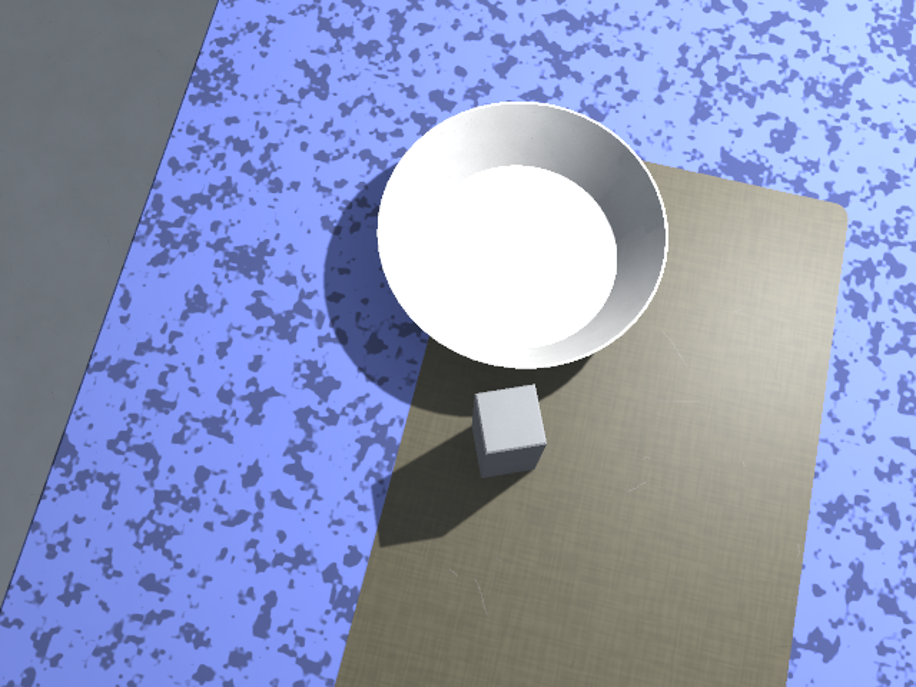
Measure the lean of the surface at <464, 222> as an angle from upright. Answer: 90°.
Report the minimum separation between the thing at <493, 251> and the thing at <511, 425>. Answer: 15 millimetres.
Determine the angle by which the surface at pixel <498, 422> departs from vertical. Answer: 90°.
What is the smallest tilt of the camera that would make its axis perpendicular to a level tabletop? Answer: 17°.
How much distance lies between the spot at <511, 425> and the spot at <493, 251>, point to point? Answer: 125 millimetres.
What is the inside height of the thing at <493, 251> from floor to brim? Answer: 33 millimetres.
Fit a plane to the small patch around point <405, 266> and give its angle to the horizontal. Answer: 60°.
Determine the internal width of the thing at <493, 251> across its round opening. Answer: 144 millimetres.
